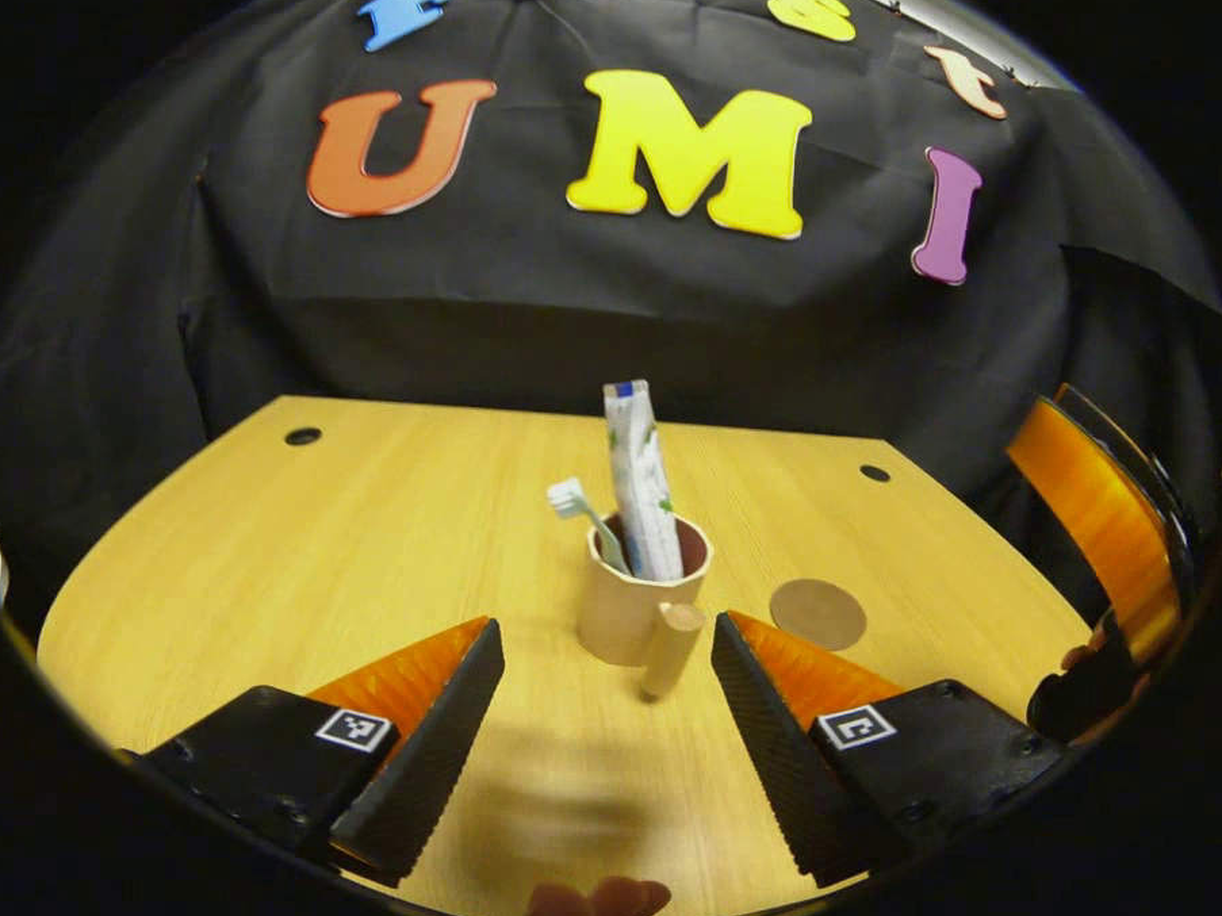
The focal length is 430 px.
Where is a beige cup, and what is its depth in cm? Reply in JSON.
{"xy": [616, 613], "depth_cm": 21.7}
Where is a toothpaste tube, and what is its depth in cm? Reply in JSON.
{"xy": [635, 451], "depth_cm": 21.6}
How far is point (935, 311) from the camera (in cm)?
57.2
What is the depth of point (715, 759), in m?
0.180
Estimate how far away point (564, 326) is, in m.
0.560
